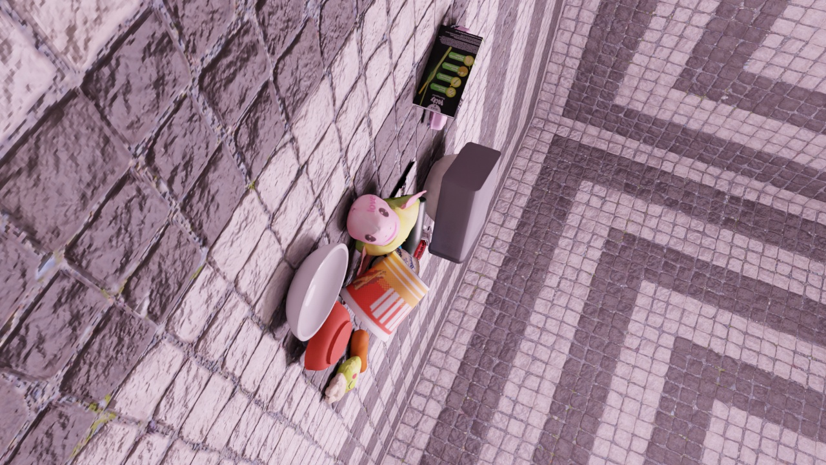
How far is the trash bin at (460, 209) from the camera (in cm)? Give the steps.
Endpoints: (481, 145), (444, 258)
Actual size ≈ 28.3 cm
Size in pixels = √((481 - 444)² + (258 - 145)²) = 119 px
Focal length ≈ 590 px
Depth = focal length · actual size / size in pixels = 590 · 28.3 / 119 = 140.3 cm
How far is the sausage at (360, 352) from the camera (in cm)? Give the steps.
Endpoints: (363, 329), (360, 372)
Actual size ≈ 9.6 cm
Size in pixels = √((363 - 360)² + (372 - 329)²) = 43 px
Depth = focal length · actual size / size in pixels = 590 · 9.6 / 43 = 131.7 cm
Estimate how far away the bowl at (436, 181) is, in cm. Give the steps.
Endpoints: (454, 153), (431, 219)
Actual size ≈ 17.2 cm
Size in pixels = √((454 - 431)² + (219 - 153)²) = 70 px
Depth = focal length · actual size / size in pixels = 590 · 17.2 / 70 = 145.0 cm
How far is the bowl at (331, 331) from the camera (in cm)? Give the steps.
Endpoints: (348, 310), (306, 369)
Actual size ≈ 11.9 cm
Size in pixels = √((348 - 306)² + (369 - 310)²) = 72 px
Depth = focal length · actual size / size in pixels = 590 · 11.9 / 72 = 97.5 cm
